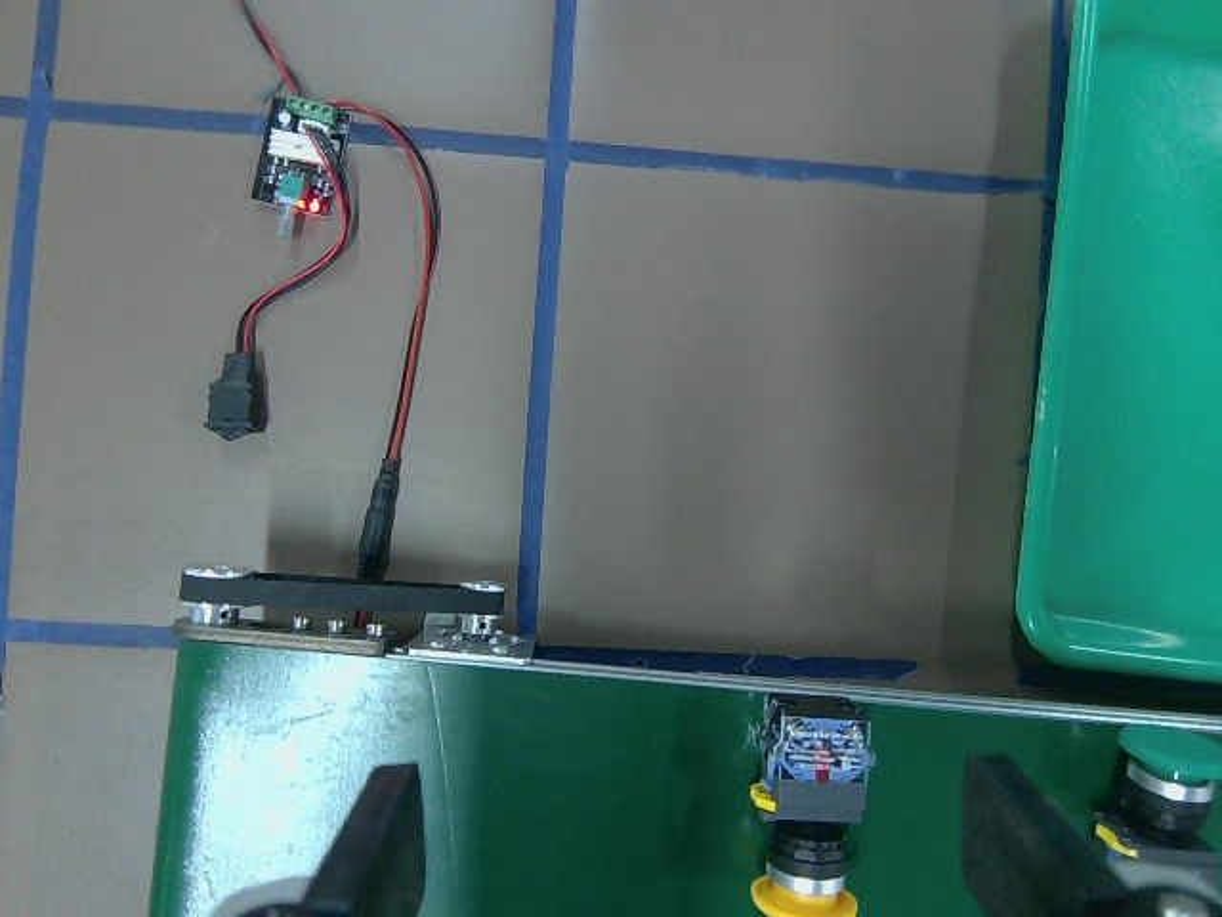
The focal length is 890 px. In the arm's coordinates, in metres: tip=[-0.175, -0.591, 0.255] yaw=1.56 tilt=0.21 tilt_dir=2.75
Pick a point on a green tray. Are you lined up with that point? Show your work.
Green tray: pixel (1121, 526)
Spot straight below the gripper: (605, 630)
Gap right in the image ≈ 0.252 m
Gap up in the image ≈ 0.043 m
Image right, in the arm's axes = (cos(yaw), sin(yaw)) = (cos(1.56), sin(1.56)) = (0.011, 1.000)
Image up, in the arm's axes = (-sin(yaw), cos(yaw)) = (-1.000, 0.011)
Move = gap right × image right + gap up × image up = 0.252 × (0.011, 1.000) + 0.043 × (-1.000, 0.011) = (-0.040, 0.252) m
New position = tip + move = (-0.175, -0.591) + (-0.040, 0.252) = (-0.215, -0.339) m
Distance to move = √((-0.040)² + 0.252²) = 0.255 m
Lined up (within 0.02 m)? 0.255 ≥ 0.02, so no
